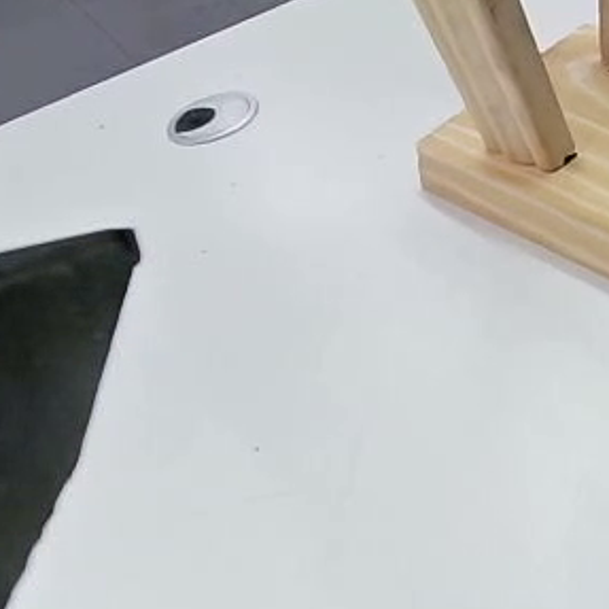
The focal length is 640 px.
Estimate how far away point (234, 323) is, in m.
0.270
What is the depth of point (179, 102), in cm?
43.6
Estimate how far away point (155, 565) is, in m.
0.201
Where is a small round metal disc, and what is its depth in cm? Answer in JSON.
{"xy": [219, 117], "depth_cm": 41.2}
